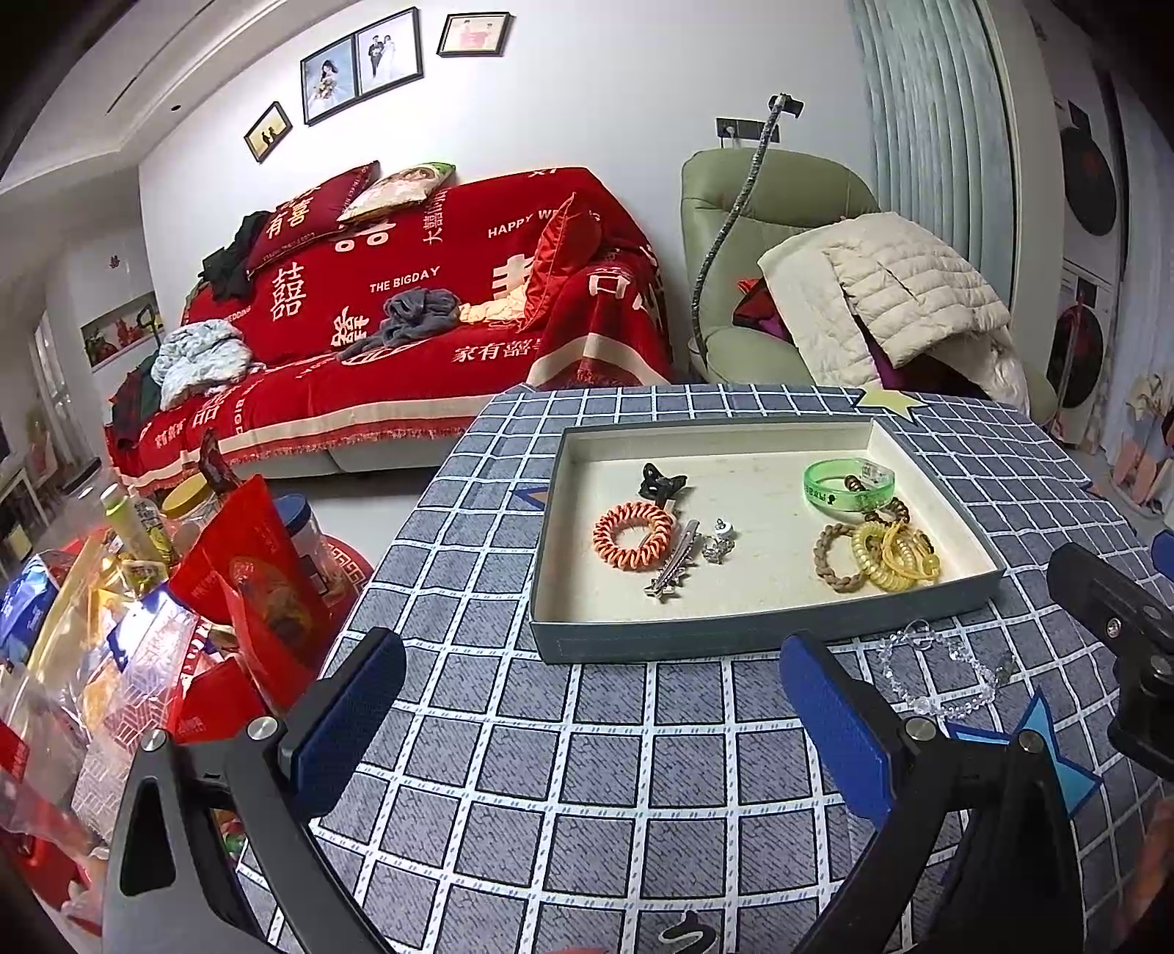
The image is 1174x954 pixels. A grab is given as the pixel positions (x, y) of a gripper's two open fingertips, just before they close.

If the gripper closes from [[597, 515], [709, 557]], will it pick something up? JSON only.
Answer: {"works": true}

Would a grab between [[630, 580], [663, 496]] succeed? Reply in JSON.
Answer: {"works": false, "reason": "finger_hits_object"}

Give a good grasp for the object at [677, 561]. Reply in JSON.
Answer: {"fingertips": [[594, 517], [712, 543]]}

